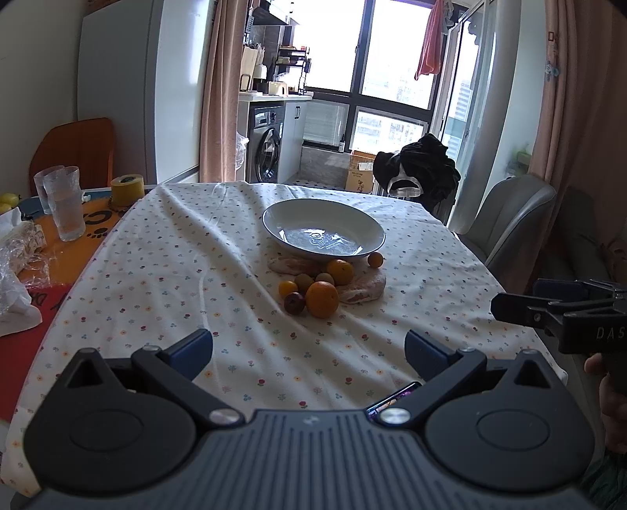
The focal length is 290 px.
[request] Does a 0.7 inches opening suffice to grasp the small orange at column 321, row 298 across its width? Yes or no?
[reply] No.
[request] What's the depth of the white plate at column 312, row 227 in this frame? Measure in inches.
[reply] Close to 20.8 inches.
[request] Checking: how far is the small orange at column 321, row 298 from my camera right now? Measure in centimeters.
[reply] About 33.7 centimeters from the camera.
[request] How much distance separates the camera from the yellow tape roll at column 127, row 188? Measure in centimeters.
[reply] Depth: 52.2 centimeters.
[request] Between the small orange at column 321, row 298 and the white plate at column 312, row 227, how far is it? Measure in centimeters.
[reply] My estimate is 21.8 centimeters.
